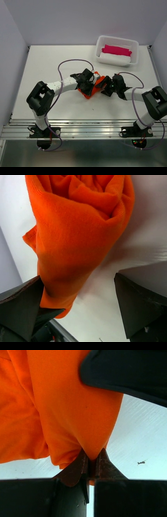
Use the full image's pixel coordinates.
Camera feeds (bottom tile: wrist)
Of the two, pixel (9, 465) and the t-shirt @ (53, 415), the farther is pixel (9, 465).
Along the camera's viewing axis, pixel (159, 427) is 19.2 centimeters out.
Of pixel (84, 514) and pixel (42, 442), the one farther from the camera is pixel (42, 442).
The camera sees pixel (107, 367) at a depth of 7.5 centimeters.
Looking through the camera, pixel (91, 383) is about 8.5 centimeters away.
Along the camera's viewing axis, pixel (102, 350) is 7.1 centimeters out.
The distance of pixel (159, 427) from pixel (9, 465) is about 19.0 centimeters.
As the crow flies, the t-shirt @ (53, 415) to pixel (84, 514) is 8.0 centimeters.
